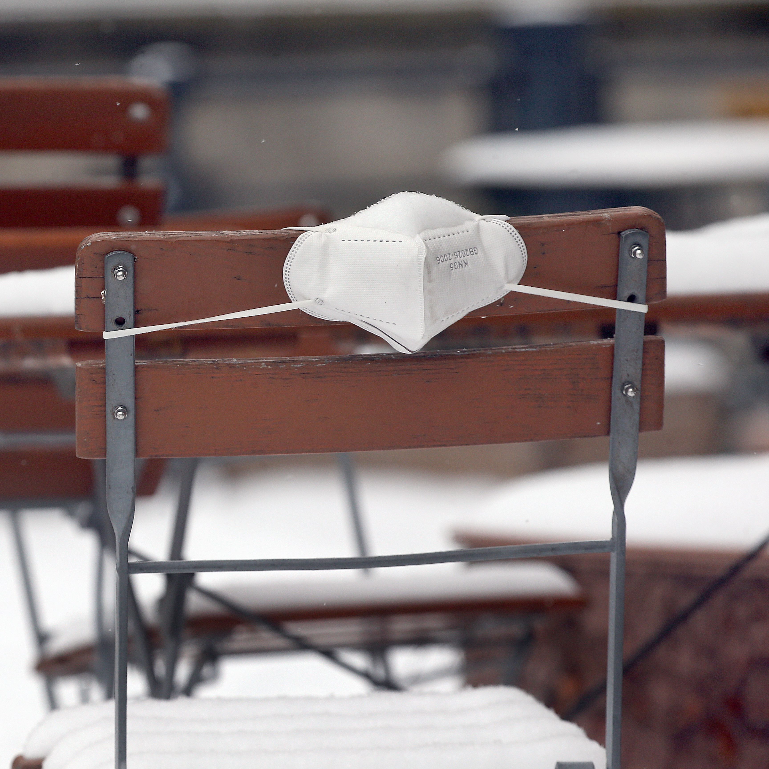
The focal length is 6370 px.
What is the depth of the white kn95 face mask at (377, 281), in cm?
438.9
